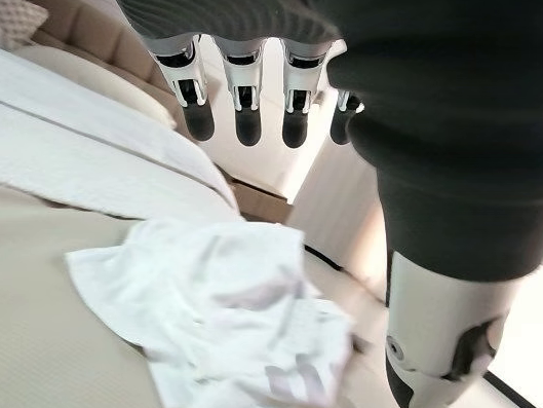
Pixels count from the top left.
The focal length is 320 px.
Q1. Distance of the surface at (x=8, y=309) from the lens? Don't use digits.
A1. fifteen centimetres

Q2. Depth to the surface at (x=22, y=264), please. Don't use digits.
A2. nineteen centimetres

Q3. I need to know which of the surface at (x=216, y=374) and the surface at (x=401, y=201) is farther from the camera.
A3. the surface at (x=216, y=374)

